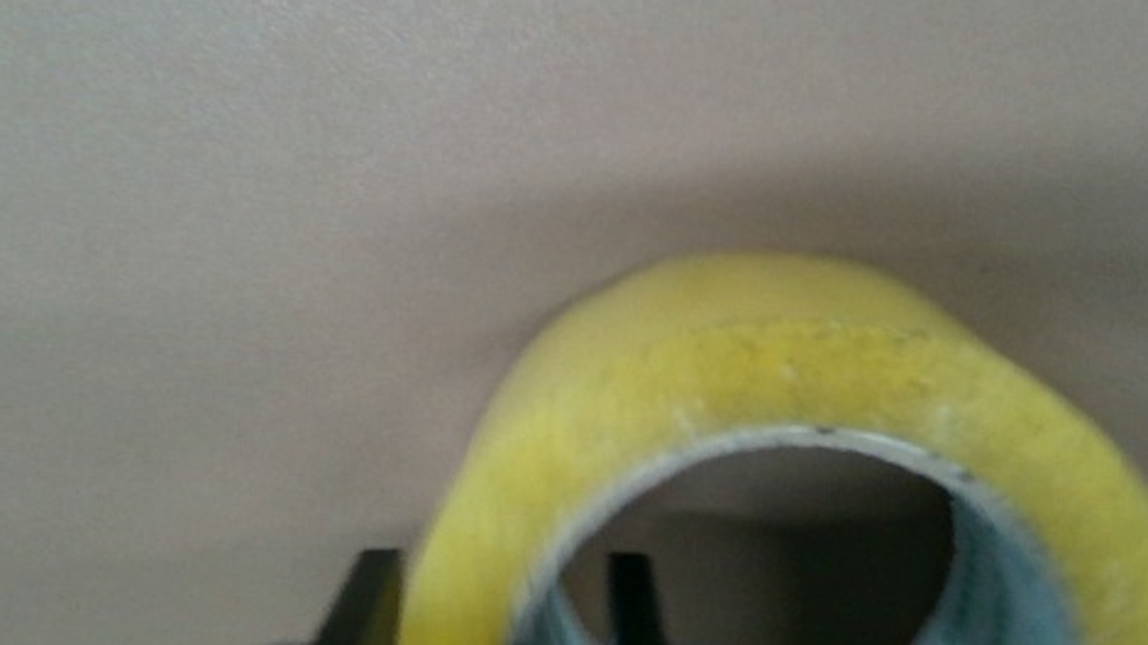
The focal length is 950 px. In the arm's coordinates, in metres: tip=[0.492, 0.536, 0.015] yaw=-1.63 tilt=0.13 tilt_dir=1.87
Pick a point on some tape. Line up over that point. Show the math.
Tape: pixel (809, 362)
Going straight down, the gripper lands at: (508, 609)
Error right in the picture ≈ 0.045 m
Error up in the picture ≈ 0.053 m
Picture right, in the arm's axes = (cos(yaw), sin(yaw)) = (cos(-1.63), sin(-1.63)) = (-0.059, -0.998)
Picture up, in the arm's axes = (-sin(yaw), cos(yaw)) = (0.998, -0.059)
Move = error right × picture right + error up × picture up = 0.045 × (-0.059, -0.998) + 0.053 × (0.998, -0.059) = (0.050, -0.048) m
Goal = tip + move = (0.492, 0.536) + (0.050, -0.048) = (0.542, 0.488) m
Distance to move = √(0.050² + (-0.048)²) = 0.069 m
Lined up before moving (within 0.02 m)? 0.069 ≥ 0.02, so no
